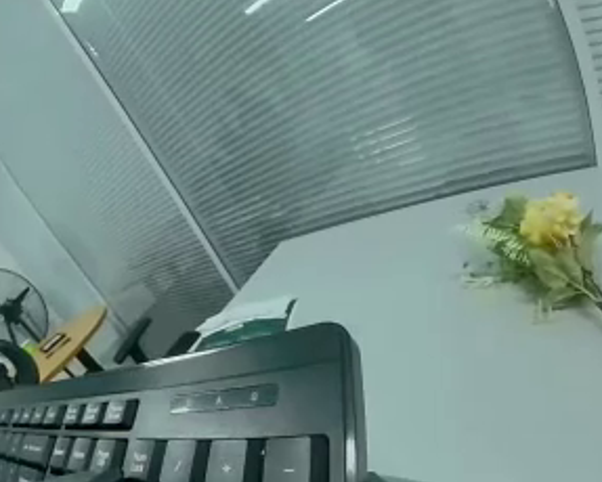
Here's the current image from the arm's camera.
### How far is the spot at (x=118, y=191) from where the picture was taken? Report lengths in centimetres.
Roughly 88.5 centimetres from the viewpoint.

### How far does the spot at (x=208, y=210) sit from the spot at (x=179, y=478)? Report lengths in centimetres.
Roughly 79.7 centimetres in a straight line.

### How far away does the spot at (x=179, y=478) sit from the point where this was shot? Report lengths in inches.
The camera is 3.1 inches from the spot at (x=179, y=478).

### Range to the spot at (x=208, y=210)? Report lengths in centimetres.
The depth is 83.2 centimetres.

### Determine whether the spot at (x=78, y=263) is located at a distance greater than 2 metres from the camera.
no

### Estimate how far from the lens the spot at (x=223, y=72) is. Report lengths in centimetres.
Maybe 67.3 centimetres.

